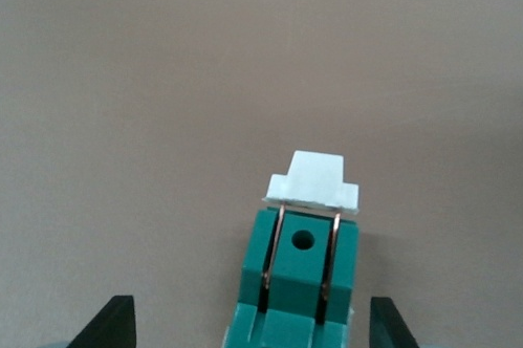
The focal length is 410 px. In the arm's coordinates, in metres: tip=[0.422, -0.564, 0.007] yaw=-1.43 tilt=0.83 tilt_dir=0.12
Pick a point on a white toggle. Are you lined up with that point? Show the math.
White toggle: pixel (312, 183)
Spot straight below the gripper: (252, 320)
Error right in the picture: about 0.025 m
Error up in the picture: about 0.044 m
Picture right, in the arm's axes = (cos(yaw), sin(yaw)) = (cos(-1.43), sin(-1.43)) = (0.140, -0.990)
Picture up, in the arm's axes = (-sin(yaw), cos(yaw)) = (0.990, 0.140)
Move = error right * picture right + error up * picture up = 0.025 * (0.140, -0.990) + 0.044 * (0.990, 0.140) = (0.047, -0.019) m
Target = tip + move = (0.422, -0.564) + (0.047, -0.019) = (0.469, -0.583) m
Distance to move = sqrt(0.047^2 + (-0.019)^2) = 0.051 m
Lined up (within 0.02 m)? 0.051 >= 0.02, so no
